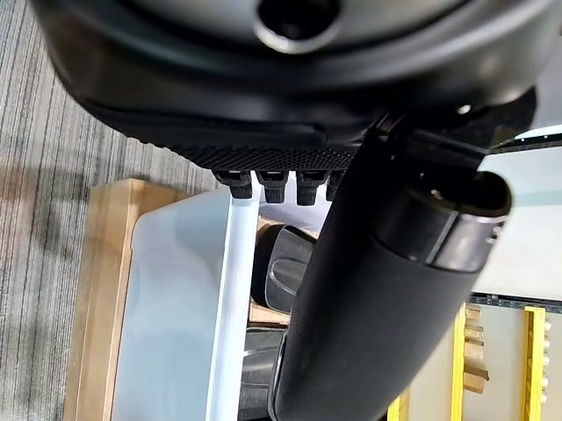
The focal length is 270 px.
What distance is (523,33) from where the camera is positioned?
0.04 m

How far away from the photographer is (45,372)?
498 millimetres

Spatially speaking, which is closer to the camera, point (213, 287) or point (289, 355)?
point (289, 355)

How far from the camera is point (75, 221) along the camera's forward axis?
54.0 centimetres

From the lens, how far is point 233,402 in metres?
0.25

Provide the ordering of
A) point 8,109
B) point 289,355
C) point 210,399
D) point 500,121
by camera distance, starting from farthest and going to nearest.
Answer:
point 8,109, point 210,399, point 289,355, point 500,121

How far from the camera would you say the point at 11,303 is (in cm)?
46.3

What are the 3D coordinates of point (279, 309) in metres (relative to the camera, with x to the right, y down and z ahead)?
(-0.023, 0.124, 0.382)

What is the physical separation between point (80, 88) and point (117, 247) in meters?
0.50

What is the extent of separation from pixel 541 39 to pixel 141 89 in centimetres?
7.3

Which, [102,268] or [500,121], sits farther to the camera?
[102,268]

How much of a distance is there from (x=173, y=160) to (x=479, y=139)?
762mm

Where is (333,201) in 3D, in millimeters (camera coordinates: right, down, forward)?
(9, -5, 63)

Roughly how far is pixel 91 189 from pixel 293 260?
0.47 m

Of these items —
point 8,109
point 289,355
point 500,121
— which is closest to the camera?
point 500,121

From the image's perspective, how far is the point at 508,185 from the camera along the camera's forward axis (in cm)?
5.5

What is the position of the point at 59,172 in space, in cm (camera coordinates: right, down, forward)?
(-46.3, -9.9, 51.8)

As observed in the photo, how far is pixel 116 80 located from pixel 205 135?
1.9 cm

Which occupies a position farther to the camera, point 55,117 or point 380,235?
point 55,117

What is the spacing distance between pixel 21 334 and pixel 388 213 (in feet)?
2.28

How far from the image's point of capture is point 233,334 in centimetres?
25.5

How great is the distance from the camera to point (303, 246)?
421 millimetres

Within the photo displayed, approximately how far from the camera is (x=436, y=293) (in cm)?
5.4
